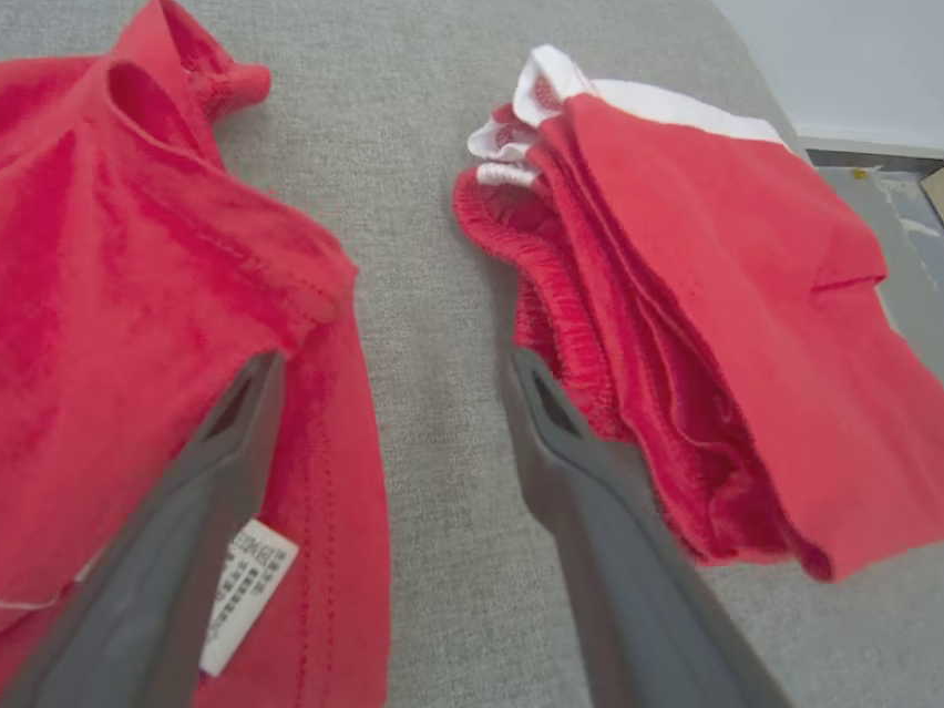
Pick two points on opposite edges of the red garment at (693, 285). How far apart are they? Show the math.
Actual span ≈ 15.8 cm
Edge pixels: (521, 77), (910, 548)
Apparent span = √((910 − 521)² + (548 − 77)²) = 611 px
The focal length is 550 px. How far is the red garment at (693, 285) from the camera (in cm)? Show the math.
Distance = focal length × actual span / apparent span = 550 × 15.8 / 611 = 14.2 cm
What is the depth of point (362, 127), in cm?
18.8
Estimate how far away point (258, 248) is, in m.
0.119
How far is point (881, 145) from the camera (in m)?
0.809
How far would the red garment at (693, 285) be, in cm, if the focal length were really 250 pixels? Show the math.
Distance = focal length × actual span / apparent span = 250 × 15.8 / 611 = 6.5 cm
